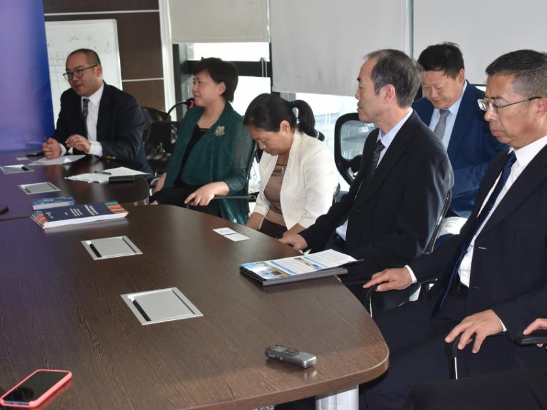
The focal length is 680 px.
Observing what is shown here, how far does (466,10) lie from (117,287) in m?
2.57

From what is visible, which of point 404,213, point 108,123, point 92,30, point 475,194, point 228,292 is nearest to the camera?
point 228,292

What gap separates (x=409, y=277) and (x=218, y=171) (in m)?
1.81

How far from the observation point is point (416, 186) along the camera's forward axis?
2.47 m

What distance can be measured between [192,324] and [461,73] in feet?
7.25

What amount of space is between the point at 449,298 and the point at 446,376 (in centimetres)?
31

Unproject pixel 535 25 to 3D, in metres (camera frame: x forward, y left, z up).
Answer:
(3.31, -1.28, 0.88)

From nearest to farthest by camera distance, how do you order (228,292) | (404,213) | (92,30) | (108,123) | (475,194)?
(228,292) < (404,213) < (475,194) < (108,123) < (92,30)

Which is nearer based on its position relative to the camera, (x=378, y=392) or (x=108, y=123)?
(x=378, y=392)

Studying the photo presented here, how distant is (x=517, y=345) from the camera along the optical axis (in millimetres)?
1929

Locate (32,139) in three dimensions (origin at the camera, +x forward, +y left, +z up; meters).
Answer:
(5.34, 1.90, 0.52)

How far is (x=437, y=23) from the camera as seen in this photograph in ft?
12.6

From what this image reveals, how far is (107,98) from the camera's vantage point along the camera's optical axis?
4636 mm

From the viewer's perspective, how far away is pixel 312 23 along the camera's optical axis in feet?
16.2

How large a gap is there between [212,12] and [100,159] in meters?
2.40

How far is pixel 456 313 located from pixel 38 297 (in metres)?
1.32

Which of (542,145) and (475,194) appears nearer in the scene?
(542,145)

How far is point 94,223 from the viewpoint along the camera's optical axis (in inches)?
111

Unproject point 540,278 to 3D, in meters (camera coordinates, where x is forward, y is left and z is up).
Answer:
(2.00, -0.79, -0.22)

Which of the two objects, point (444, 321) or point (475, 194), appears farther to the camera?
point (475, 194)

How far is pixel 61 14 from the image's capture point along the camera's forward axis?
6.39 metres

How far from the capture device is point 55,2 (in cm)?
634

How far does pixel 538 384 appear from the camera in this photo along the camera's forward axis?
5.74 ft
